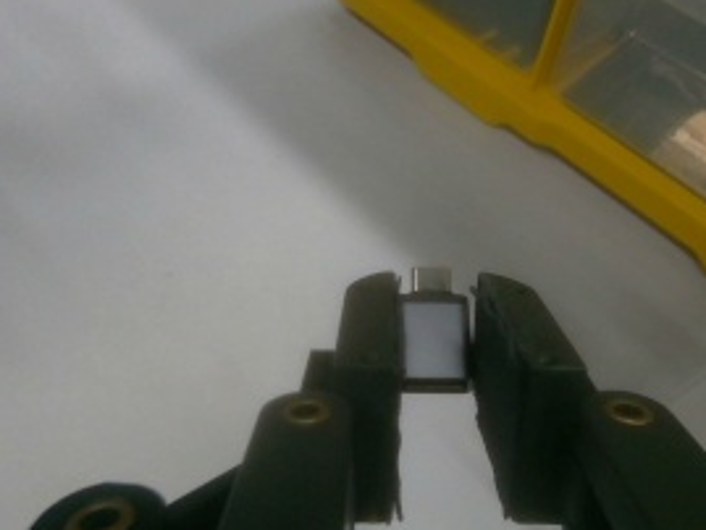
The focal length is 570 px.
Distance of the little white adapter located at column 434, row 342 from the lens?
9.1 centimetres.
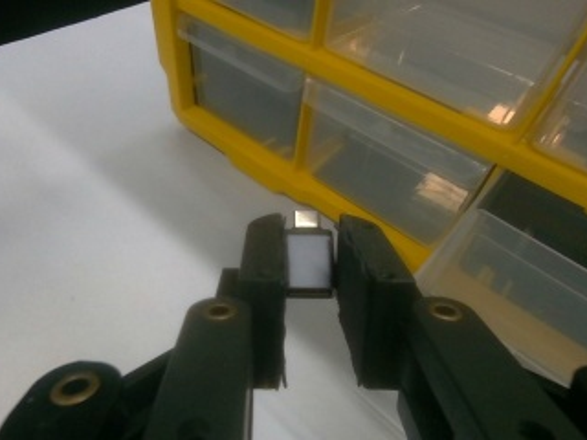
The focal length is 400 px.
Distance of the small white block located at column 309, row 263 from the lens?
9.2 centimetres.
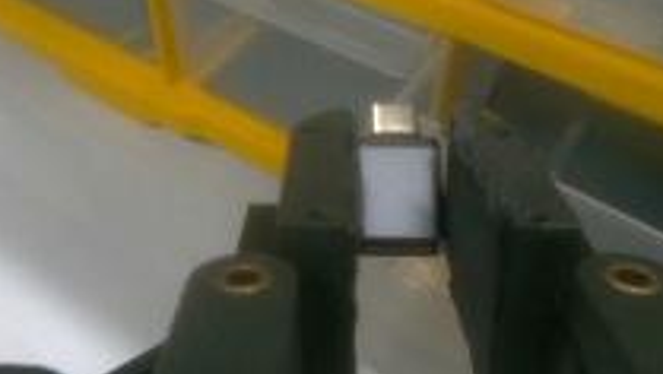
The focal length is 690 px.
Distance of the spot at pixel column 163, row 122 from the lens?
30.3 centimetres.
